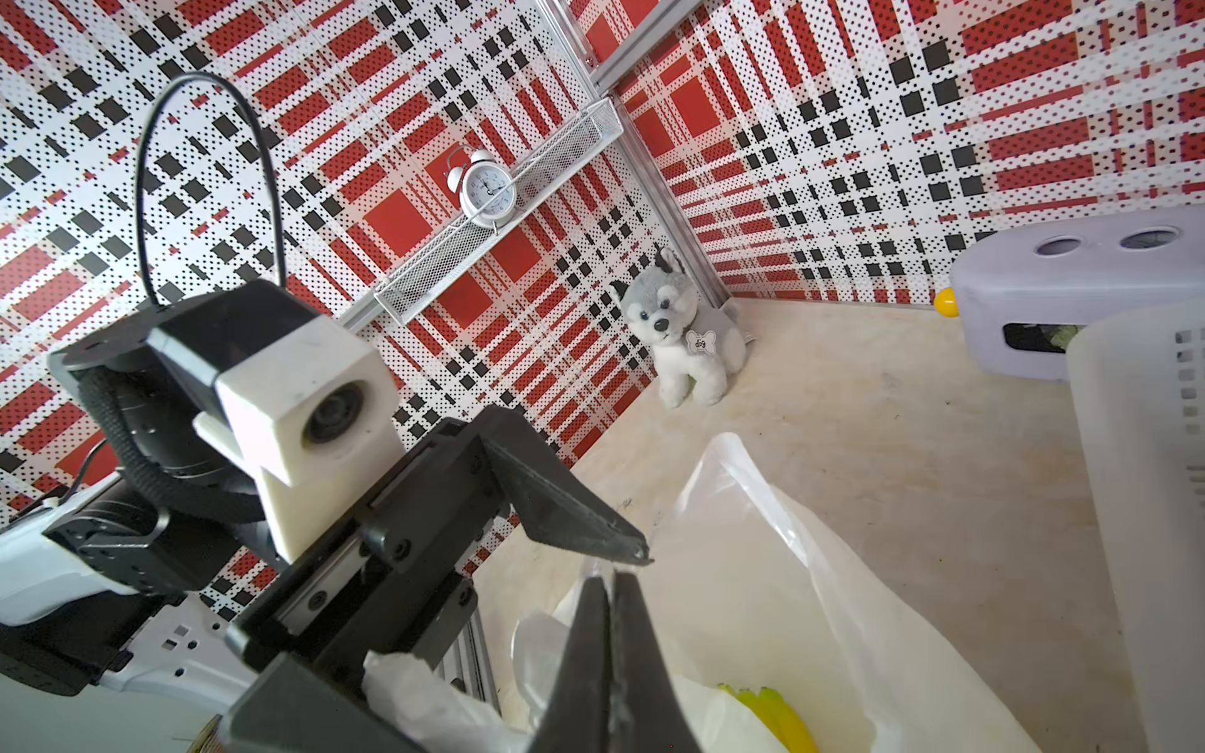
For the clock, the width is 8.4 centimetres.
The range from the camera to the clock is 60.9 centimetres.
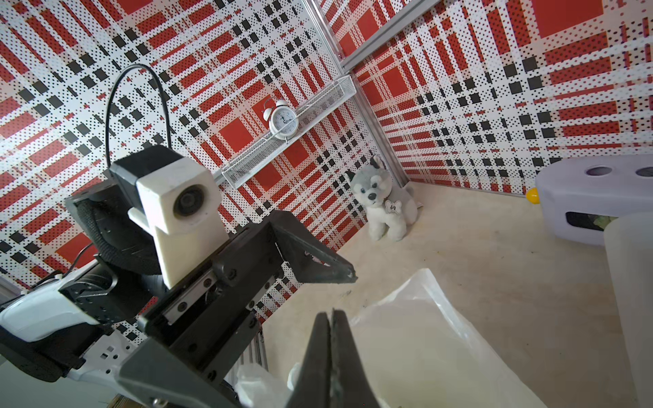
The range from the camera to the clock is 63.3 centimetres.
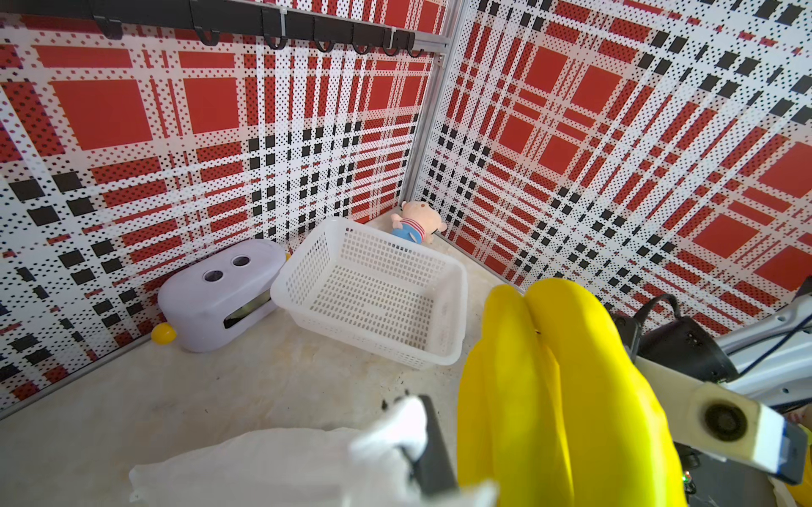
The range from the camera to the white perforated plastic basket is 67.8 centimetres.
